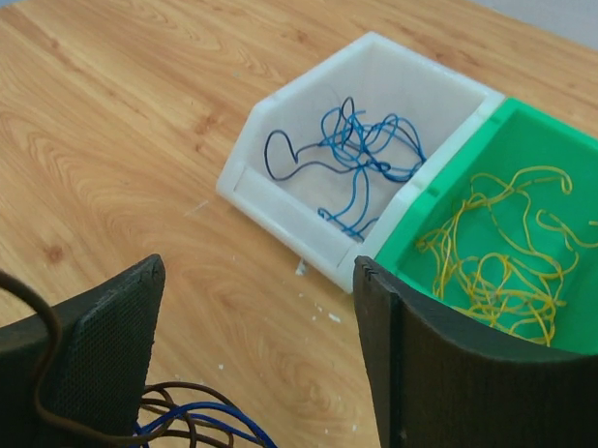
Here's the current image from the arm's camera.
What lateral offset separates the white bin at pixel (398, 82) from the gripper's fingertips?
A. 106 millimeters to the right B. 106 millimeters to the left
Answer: A
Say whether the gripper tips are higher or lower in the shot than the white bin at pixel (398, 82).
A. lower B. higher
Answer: A
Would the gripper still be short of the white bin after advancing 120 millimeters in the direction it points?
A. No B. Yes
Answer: B
